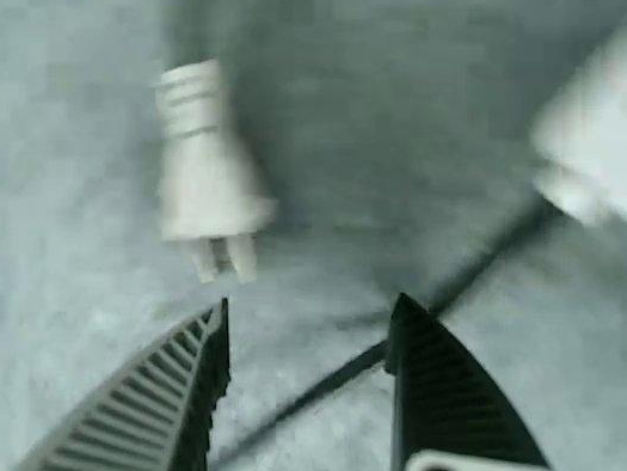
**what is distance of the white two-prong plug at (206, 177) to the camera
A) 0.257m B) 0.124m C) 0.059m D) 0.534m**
B)

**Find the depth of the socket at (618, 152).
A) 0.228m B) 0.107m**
B)

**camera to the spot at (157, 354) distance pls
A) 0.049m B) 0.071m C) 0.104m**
C)

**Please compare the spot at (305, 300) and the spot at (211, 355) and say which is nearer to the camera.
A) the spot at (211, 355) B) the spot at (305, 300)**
A)

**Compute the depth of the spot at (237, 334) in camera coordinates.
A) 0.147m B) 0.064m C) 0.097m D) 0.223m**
A)

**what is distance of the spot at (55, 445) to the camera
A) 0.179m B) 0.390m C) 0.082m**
C)

